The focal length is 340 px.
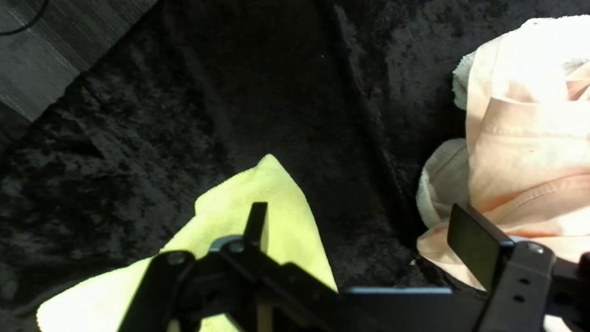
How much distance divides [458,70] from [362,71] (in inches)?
2.98

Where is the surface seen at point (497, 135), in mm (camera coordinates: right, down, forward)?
(114, -18, 191)

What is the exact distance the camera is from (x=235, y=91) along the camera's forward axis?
0.263 m

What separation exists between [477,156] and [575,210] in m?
0.055

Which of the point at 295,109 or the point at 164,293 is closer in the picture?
the point at 164,293

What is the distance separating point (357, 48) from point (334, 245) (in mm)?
161

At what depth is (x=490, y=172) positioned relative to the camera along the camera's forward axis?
0.205 meters

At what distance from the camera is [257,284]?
93 mm

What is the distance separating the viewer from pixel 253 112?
0.265 meters

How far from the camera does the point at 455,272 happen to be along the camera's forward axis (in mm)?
248

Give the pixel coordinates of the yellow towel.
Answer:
(286, 221)

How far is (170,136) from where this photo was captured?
25.6cm

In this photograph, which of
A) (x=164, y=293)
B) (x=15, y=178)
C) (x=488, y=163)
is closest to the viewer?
(x=164, y=293)

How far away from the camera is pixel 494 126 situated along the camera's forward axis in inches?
7.51

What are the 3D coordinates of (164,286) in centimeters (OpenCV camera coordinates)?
(-3.7, 3.3, 9.5)

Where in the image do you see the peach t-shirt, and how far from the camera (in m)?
(530, 174), 0.192 m

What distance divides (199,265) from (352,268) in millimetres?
182

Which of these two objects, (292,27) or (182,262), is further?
(292,27)

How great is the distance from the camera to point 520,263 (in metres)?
0.104
